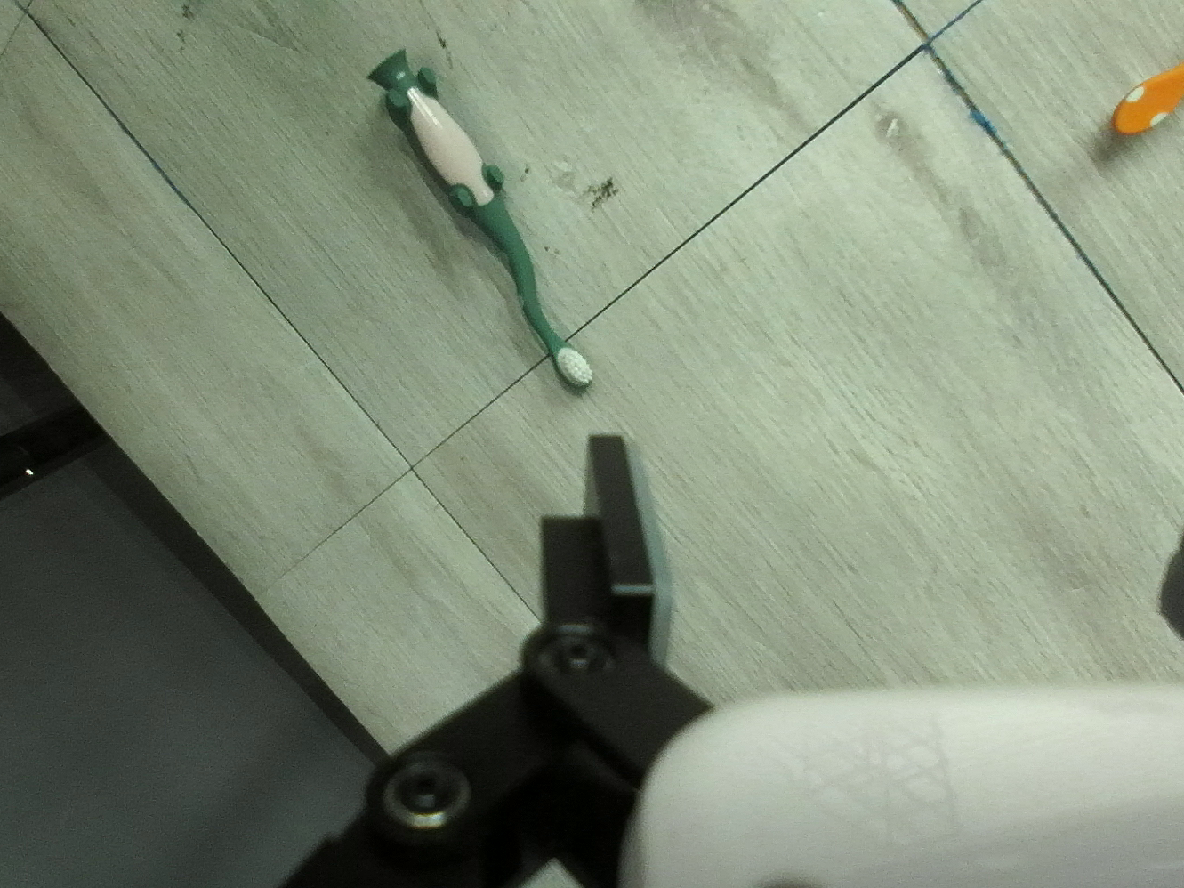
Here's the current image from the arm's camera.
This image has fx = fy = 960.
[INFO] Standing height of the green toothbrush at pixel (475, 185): 1.9 centimeters
